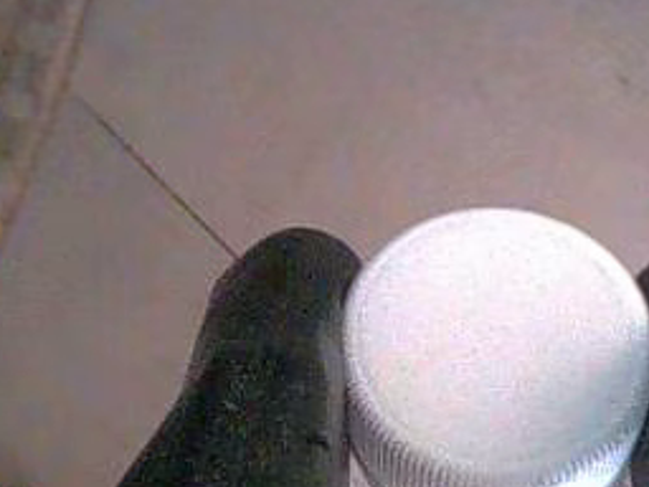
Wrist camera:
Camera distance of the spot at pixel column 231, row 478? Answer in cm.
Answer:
6.4 cm.
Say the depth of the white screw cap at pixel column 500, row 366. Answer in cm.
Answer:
8.1 cm.
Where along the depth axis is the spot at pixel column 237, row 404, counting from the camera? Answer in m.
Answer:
0.072 m.
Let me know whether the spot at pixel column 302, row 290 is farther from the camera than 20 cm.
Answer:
No.
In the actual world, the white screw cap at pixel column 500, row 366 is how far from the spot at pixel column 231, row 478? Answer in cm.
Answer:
2.6 cm.
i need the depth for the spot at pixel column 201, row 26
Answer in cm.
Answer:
70.9 cm.
